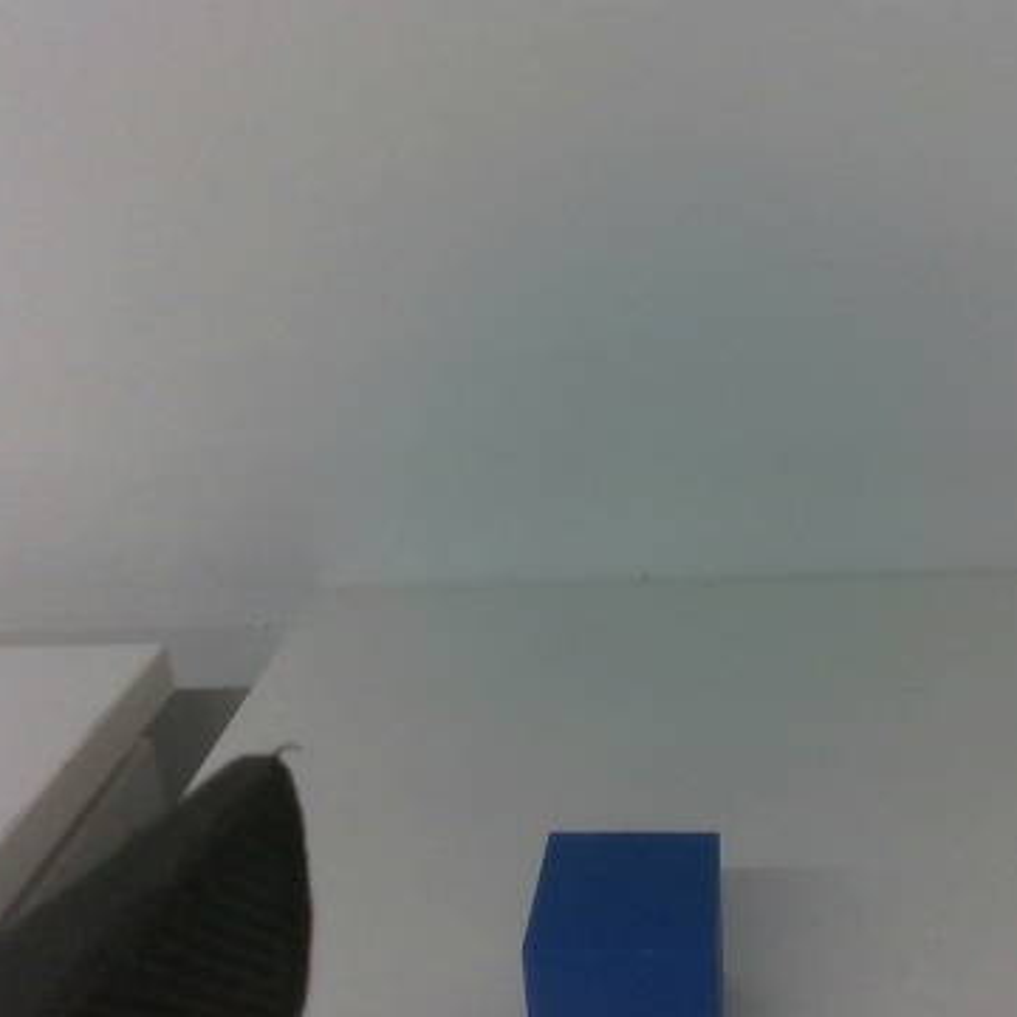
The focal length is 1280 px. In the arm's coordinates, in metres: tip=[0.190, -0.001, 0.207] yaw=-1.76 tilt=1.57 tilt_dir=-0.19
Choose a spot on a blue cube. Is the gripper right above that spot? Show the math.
Blue cube: pixel (625, 922)
Spot straight below the gripper: below the picture
Offset right in the picture ≈ -0.015 m
Offset up in the picture ≈ 0.180 m
Picture right, in the arm's axes = (cos(yaw), sin(yaw)) = (cos(-1.76), sin(-1.76)) = (-0.188, -0.982)
Picture up, in the arm's axes = (-sin(yaw), cos(yaw)) = (0.982, -0.188)
Move = offset right * picture right + offset up * picture up = -0.015 * (-0.188, -0.982) + 0.180 * (0.982, -0.188) = (0.180, -0.019) m
Goal = tip + move = (0.190, -0.001) + (0.180, -0.019) = (0.370, -0.020) m
Length of the move = sqrt(0.180^2 + (-0.019)^2) = 0.181 m
Lined up (within 0.02 m)? 0.181 >= 0.02, so no
